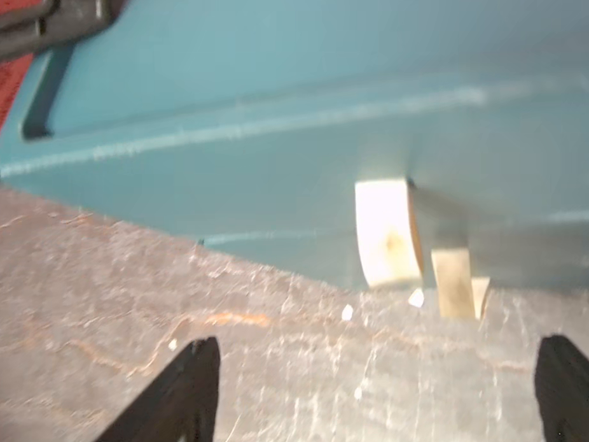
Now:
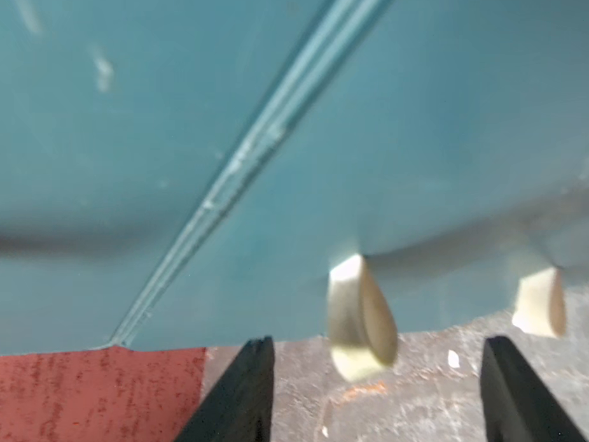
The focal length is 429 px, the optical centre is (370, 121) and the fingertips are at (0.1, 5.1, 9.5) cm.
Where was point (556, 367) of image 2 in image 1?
[434, 334]
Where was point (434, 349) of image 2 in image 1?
[330, 301]
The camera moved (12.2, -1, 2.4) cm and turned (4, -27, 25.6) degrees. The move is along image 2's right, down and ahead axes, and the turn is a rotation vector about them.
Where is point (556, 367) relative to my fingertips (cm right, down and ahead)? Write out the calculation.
Same point in image 1: (434, 334)
Lens distortion: small
Corrected for the turn = (434, 334) rotated by (-4, 27, -25.6) degrees = (814, 321)
Disparity in x = 814 - 556 = 258 px
Pixels from centre = 814 - 370 = 444 px
Depth = (focal length · move right - pixels from centre · move ahead) / disparity = (429 · 12.2 - 444 · 2.4) / 258 = (5233.8 - 1065.6) / 258 = 4168.2 / 258 = 16.2 cm
Right of the camera ≈ 7.0 cm
Down from the camera ≈ 8.7 cm
Offset = (right, down, depth) - fingertips = (7.0, 8.7, 16.2) - (0.1, 5.1, 9.5) = (6.9, 3.6, 6.7) cm
Would closing now pinch that exact spot? no
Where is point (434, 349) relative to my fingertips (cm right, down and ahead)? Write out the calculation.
Same point in image 1: (330, 301)
Lens distortion: small
Corrected for the turn = (330, 301) rotated by (-4, 27, -25.6) degrees = (643, 311)
Disparity in x = 643 - 434 = 209 px
Pixels from centre = 643 - 370 = 273 px
Depth = (focal length · move right - pixels from centre · move ahead) / disparity = (429 · 12.2 - 273 · 2.4) / 209 = (5233.8 - 655.2) / 209 = 4578.6 / 209 = 21.9 cm
Right of the camera ≈ 3.3 cm
Down from the camera ≈ 10.9 cm
Offset = (right, down, depth) - fingertips = (3.3, 10.9, 21.9) - (0.1, 5.1, 9.5) = (3.2, 5.8, 12.4) cm
Would closing now pinch that exact spot? no
